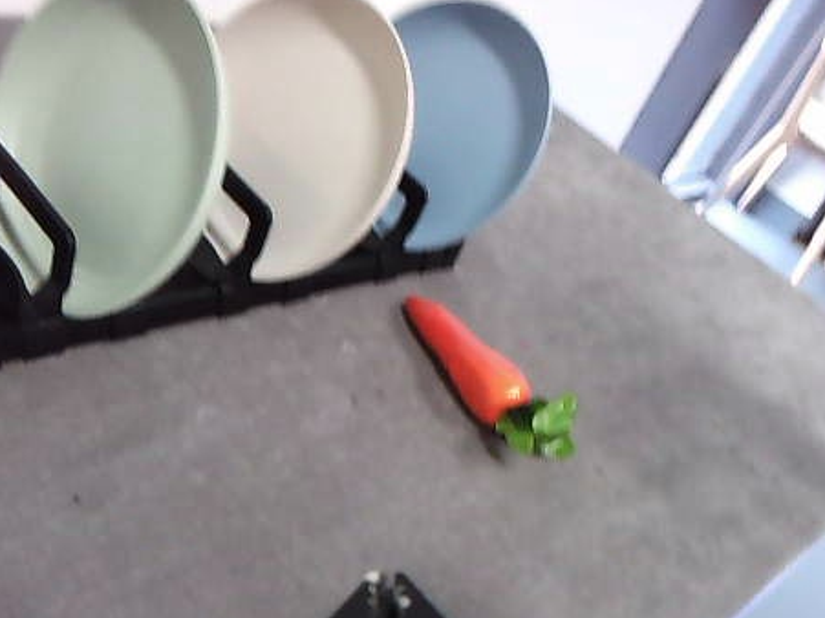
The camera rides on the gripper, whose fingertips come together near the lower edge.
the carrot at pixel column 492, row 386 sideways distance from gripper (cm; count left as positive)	-7.1
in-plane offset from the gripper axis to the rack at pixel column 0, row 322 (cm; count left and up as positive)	[+21.1, -3.1]
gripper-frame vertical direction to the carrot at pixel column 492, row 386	down
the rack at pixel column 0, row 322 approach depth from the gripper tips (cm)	33.3
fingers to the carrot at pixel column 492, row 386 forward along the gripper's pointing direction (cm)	41.9
